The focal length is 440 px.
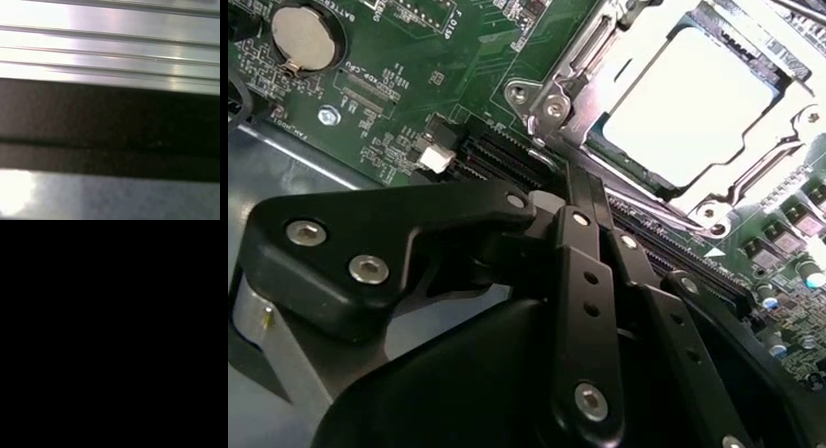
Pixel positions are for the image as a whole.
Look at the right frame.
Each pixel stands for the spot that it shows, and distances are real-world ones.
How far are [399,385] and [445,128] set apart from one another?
0.09 m

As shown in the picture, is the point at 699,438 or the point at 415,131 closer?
the point at 699,438

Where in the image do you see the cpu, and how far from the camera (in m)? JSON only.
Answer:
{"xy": [688, 106], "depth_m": 0.136}

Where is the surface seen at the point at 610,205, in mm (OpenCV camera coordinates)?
(33, -7, 170)

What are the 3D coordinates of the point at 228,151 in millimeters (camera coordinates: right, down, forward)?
(-102, -25, 151)

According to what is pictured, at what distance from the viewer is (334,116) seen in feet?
0.52

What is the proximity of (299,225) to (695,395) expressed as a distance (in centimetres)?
7.5

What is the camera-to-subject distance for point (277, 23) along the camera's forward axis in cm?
13.8

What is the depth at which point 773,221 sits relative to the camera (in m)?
0.17

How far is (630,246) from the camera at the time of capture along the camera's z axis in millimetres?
125

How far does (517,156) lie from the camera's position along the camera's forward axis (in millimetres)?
159

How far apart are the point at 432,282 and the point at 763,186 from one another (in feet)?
0.41

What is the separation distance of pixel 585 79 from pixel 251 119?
0.12 meters

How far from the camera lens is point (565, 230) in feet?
0.36

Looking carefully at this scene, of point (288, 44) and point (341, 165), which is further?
point (341, 165)

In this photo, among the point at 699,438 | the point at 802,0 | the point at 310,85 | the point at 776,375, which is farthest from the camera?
the point at 310,85

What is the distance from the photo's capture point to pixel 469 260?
109mm

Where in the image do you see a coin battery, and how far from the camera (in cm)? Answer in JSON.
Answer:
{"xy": [301, 35], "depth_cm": 13.9}

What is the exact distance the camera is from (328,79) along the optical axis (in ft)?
0.50
